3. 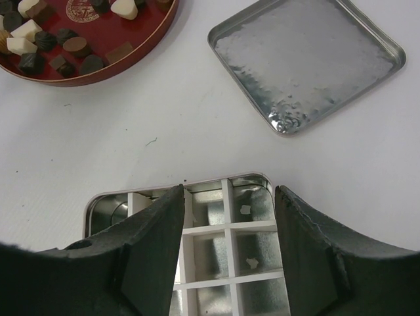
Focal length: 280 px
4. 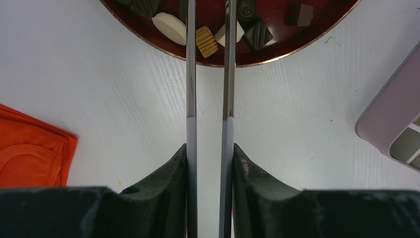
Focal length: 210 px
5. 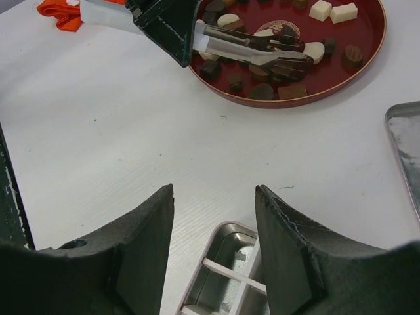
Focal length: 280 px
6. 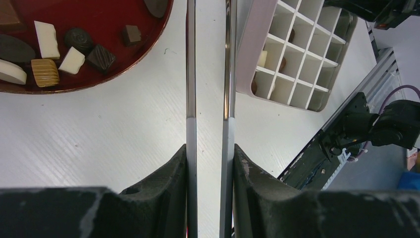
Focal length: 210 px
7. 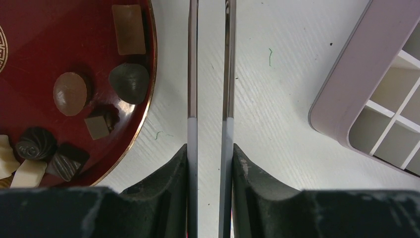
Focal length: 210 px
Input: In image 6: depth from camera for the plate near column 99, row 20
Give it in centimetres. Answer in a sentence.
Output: As far as I can tell, the plate near column 99, row 20 is 25.6 cm from the camera.
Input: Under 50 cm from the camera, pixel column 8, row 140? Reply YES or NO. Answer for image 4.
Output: YES
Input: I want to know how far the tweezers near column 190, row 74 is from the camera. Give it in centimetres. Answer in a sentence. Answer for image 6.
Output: Relative to the camera, the tweezers near column 190, row 74 sit at a depth of 11.8 cm.
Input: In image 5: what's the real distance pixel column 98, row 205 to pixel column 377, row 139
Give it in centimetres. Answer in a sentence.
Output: The distance separating pixel column 98, row 205 and pixel column 377, row 139 is roughly 36.6 cm.
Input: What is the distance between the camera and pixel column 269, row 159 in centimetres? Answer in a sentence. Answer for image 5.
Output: Pixel column 269, row 159 sits 35.8 cm from the camera.
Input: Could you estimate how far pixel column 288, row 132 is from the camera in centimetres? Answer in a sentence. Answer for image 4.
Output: The depth at pixel column 288, row 132 is 28.7 cm.
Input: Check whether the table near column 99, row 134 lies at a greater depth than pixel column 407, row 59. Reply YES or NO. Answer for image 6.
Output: NO
